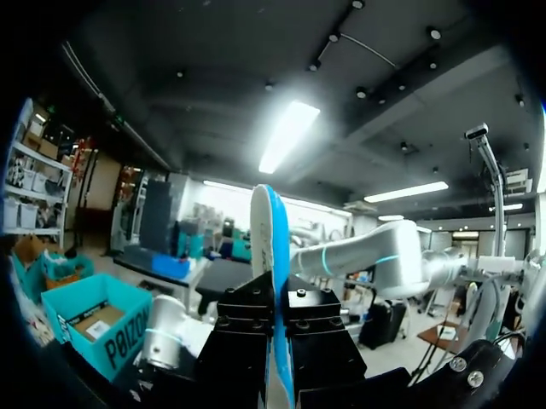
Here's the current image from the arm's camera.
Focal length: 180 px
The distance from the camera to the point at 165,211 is 157 centimetres.
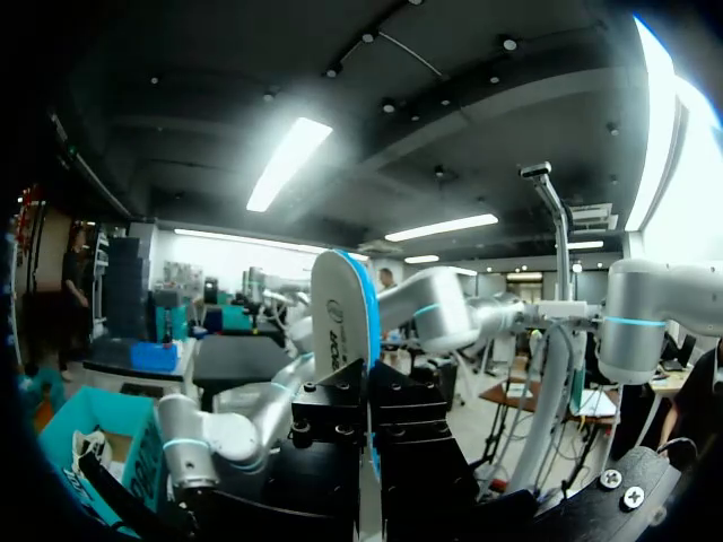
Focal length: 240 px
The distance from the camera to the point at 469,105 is 142 centimetres.
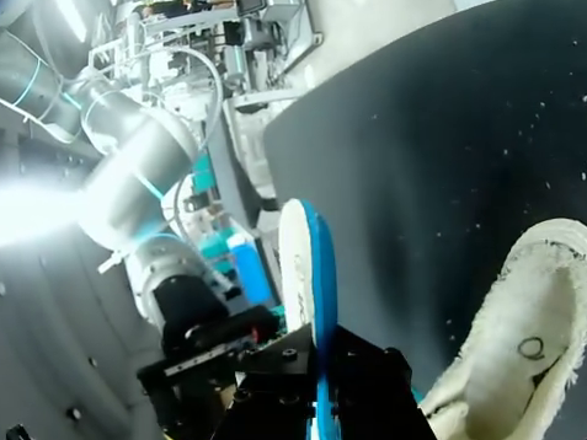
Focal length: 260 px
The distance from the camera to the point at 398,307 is 27 centimetres.
